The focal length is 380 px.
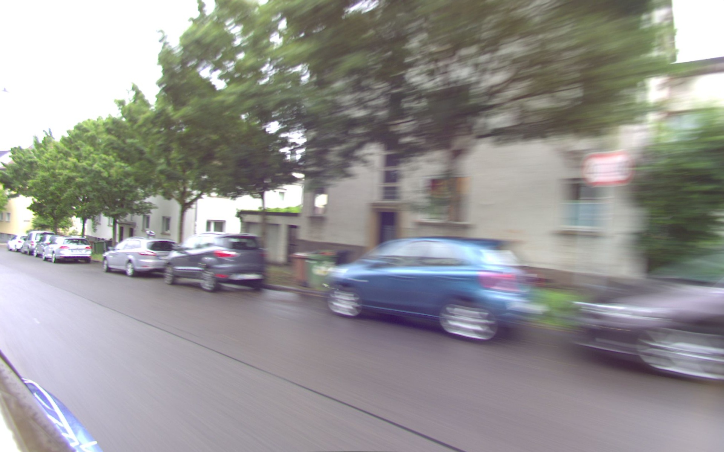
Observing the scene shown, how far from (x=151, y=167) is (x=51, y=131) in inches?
1051

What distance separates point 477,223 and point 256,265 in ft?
22.5

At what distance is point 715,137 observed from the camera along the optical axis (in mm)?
7636

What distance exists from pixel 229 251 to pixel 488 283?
7.22 m

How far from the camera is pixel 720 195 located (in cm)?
802

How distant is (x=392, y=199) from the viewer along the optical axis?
1616 centimetres

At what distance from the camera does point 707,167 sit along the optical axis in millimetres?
7886

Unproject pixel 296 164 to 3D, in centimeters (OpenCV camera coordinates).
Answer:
(-188, -186, 1191)

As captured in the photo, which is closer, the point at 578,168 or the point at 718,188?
the point at 718,188

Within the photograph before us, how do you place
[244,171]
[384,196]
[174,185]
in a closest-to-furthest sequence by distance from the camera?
[244,171], [384,196], [174,185]

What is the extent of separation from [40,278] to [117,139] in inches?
290

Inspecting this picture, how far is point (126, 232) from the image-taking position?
32.4 meters

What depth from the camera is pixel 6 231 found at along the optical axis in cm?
4820

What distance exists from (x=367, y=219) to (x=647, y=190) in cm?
878

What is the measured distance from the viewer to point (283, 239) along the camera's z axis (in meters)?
18.3

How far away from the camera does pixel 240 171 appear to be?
12751mm

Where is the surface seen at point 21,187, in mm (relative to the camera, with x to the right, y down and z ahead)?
(-30138, -3290, 33869)

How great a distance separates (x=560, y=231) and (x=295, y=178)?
8183 millimetres

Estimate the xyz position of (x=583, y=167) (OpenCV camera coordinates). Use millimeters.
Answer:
(6026, -1489, 9960)

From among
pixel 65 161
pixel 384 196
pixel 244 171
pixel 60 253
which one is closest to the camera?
pixel 244 171

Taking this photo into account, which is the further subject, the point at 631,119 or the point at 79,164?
the point at 79,164

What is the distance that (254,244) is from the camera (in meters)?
11.5

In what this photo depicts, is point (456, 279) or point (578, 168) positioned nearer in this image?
point (456, 279)
